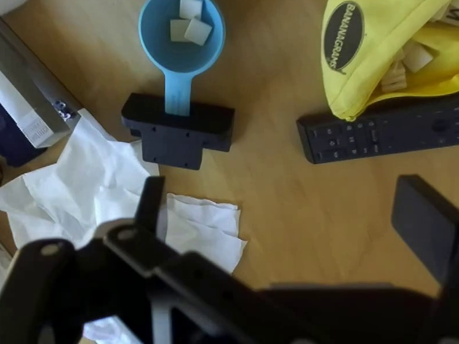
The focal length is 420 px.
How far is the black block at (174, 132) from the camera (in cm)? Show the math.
Physical size ~ 9.6 cm
Edges: (124, 124), (231, 142)
Size in pixels = sqrt((231 - 124)**2 + (142 - 124)**2) = 109 px
Distance from the camera = focal length * physical size / size in pixels = 420 * 9.6 / 109 = 37.0 cm
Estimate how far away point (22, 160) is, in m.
0.45
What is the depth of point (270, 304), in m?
0.08
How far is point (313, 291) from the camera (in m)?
0.10
